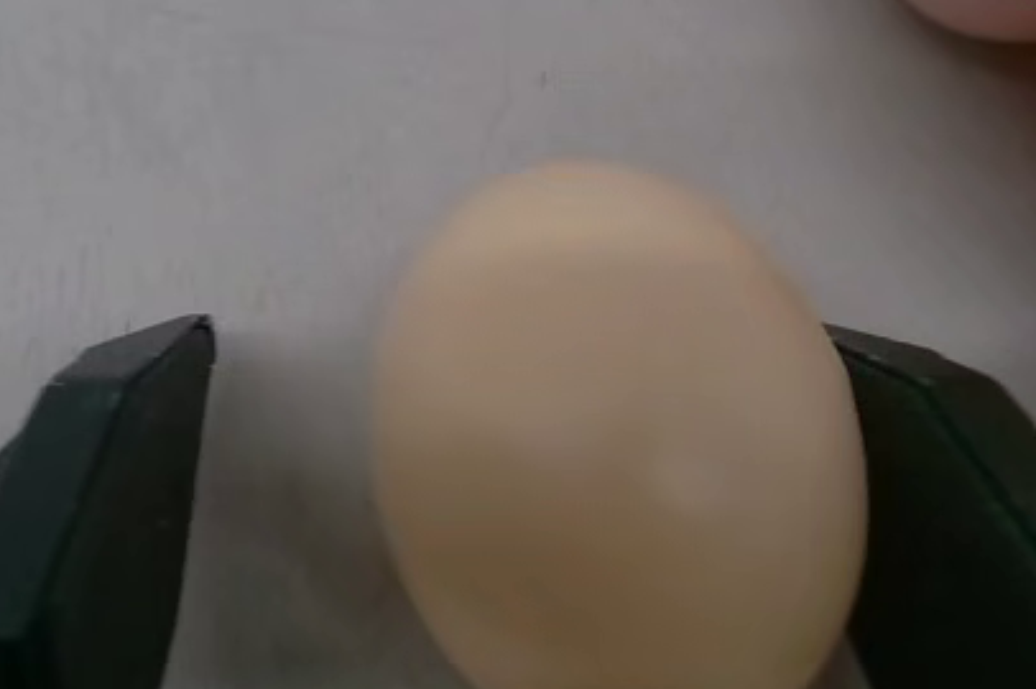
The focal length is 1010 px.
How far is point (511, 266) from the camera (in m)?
0.08
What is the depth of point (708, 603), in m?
0.07
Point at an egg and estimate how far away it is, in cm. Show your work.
Location: (621, 501)
Edges: (375, 468), (862, 447)
Size in pixels = sqrt((862 - 375)**2 + (468 - 447)**2) = 487 px
Real size ~ 3.8 cm
Depth = focal length * real size / size in pixels = 1010 * 3.8 / 487 = 7.9 cm
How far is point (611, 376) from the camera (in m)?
0.07
